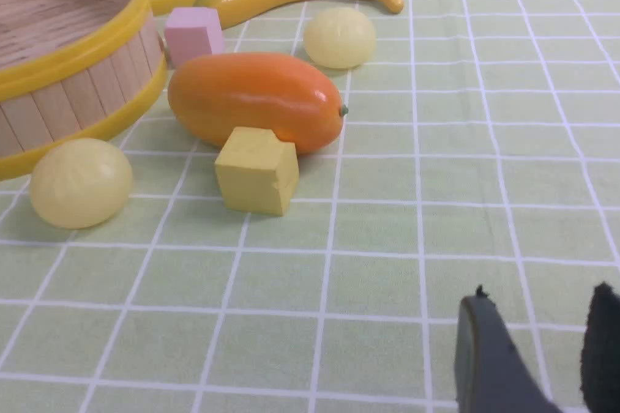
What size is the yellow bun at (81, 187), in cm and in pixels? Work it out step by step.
Physical size ≈ 4.9 cm
Opposite edges: (65, 141), (95, 225)
Apparent size = sqrt((95 - 65)^2 + (225 - 141)^2) = 89 px
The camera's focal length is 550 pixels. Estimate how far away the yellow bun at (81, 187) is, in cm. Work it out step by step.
Distance = focal length * physical size / apparent size = 550 * 4.9 / 89 = 30.3 cm
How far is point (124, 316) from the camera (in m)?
0.270
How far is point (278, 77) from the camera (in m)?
0.316
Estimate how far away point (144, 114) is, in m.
0.397
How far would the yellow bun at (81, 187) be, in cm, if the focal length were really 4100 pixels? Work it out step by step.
Distance = focal length * physical size / apparent size = 4100 * 4.9 / 89 = 225.7 cm
